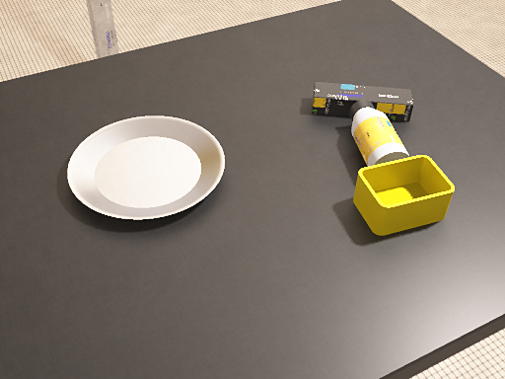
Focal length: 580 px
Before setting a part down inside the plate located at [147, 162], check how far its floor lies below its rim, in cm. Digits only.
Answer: 1.1
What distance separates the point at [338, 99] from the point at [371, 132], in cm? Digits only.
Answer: 9.0
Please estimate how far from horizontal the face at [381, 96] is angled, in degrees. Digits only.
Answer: 0
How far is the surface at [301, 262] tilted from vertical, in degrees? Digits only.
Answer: 90
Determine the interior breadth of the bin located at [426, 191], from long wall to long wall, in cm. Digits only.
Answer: 5.3
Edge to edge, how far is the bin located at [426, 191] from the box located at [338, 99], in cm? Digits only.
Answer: 11.1
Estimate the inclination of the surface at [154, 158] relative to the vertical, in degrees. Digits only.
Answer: 90
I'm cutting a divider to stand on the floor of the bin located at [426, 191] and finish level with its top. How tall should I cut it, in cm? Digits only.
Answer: 3.7
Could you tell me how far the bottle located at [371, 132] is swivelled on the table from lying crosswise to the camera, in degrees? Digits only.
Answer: 80
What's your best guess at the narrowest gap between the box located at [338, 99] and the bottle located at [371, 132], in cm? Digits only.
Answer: 1.0
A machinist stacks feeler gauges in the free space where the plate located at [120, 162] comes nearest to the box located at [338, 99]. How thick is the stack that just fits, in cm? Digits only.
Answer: 13.7
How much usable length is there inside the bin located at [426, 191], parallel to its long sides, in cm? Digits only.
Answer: 7.7
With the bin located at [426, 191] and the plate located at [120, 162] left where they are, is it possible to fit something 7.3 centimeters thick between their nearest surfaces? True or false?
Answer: True
